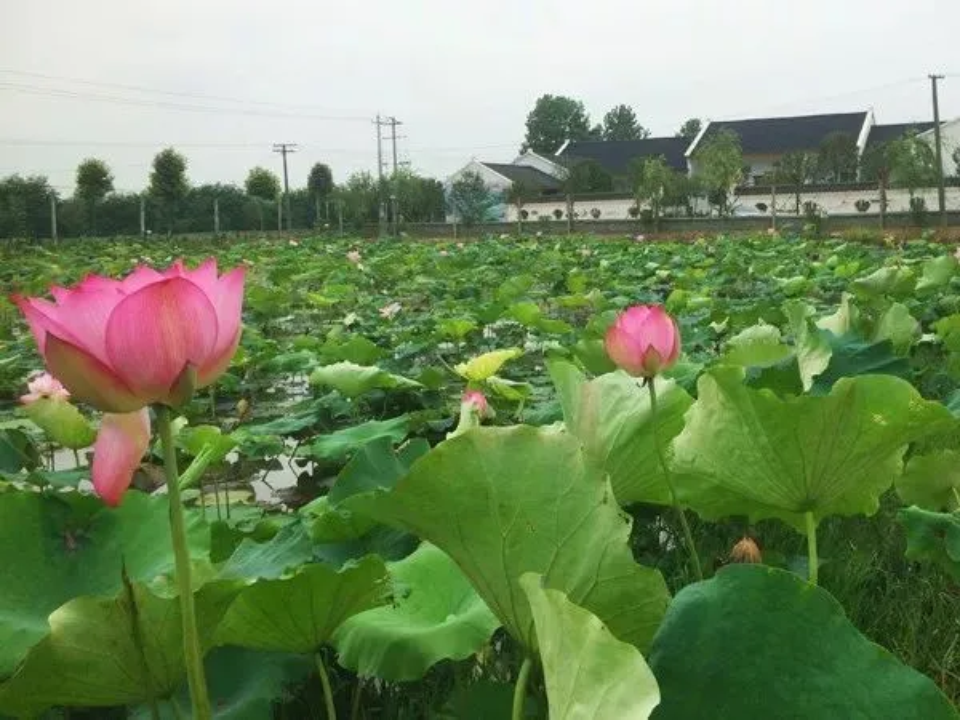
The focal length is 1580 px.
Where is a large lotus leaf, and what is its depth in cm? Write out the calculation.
Pixel: (525, 525)
Edge pixels: (413, 464), (666, 602)
Apparent size = √((666 − 413)² + (602 − 464)²) = 288 px
Physical size ≈ 44.4 cm
Distance from the camera = focal length × physical size / apparent size = 1580 × 44.4 / 288 = 243.6 cm
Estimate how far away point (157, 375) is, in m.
2.230
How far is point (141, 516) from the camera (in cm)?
296.3
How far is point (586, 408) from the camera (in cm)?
331.0
